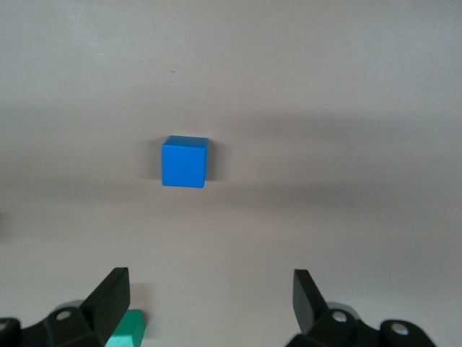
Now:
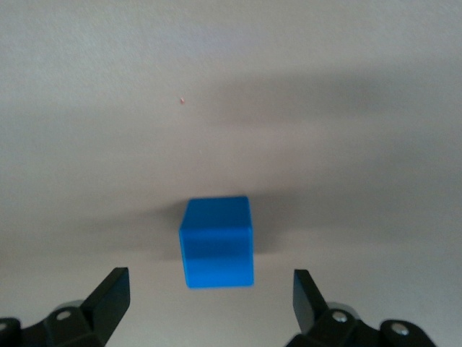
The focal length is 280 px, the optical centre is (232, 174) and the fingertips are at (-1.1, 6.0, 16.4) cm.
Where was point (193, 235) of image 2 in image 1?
[171, 148]
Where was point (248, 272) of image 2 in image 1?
[201, 177]
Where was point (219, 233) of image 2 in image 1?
[186, 149]
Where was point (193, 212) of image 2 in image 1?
[171, 140]
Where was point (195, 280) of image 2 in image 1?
[168, 179]
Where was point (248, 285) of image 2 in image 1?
[200, 187]
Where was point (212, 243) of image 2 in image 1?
[181, 155]
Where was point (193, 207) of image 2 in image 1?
[171, 138]
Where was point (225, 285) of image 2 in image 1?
[186, 185]
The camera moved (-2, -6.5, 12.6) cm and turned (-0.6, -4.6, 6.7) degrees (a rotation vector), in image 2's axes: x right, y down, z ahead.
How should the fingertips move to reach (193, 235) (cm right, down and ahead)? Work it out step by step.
Match in image 1: (171, 148)
Lens distortion: small
Without the rotation = (171, 148) rotated by (0.6, 4.6, -6.7) degrees = (191, 151)
Parallax in y = 151 - 235 = -84 px
Pixels from centre = 151 - 174 = -23 px
Depth = (focal length × move down - pixels from centre × move ahead) / parallax = (280 × (-6.5) - (-23) × 12.6) / (-84) = (-1820 - (-289.8)) / (-84) = -1530.2 / (-84) = 18.2 cm
Right of the camera = (x - centre x) × depth / focal length = (193 - 232) × 18.2 / 280 = -2.5 cm
Down from the camera = (y - centre y) × depth / focal length = (235 - 174) × 18.2 / 280 = 4.0 cm
Offset = (right, down, depth) - fingertips = (-2.5, 4.0, 18.2) - (-1.1, 6.0, 16.4) = (-1.4, -2.0, 1.8) cm
Between the fingers? no
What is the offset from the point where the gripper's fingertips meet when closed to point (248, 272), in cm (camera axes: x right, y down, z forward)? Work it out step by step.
Match in image 1: (201, 177)
Lens distortion: small
Without the rotation = (201, 177) rotated by (0.6, 4.6, -6.7) degrees = (224, 176)
Parallax in y = 176 - 272 = -96 px
Pixels from centre = 176 - 174 = 2 px
Depth = (focal length × move down - pixels from centre × move ahead) / parallax = (280 × (-6.5) - 2 × 12.6) / (-96) = (-1820 - 25.2) / (-96) = -1845.2 / (-96) = 19.2 cm
Right of the camera = (x - centre x) × depth / focal length = (248 - 232) × 19.2 / 280 = 1.1 cm
Down from the camera = (y - centre y) × depth / focal length = (272 - 174) × 19.2 / 280 = 6.7 cm
Offset = (right, down, depth) - fingertips = (1.1, 6.7, 19.2) - (-1.1, 6.0, 16.4) = (2.2, 0.7, 2.8) cm
Between the fingers? no
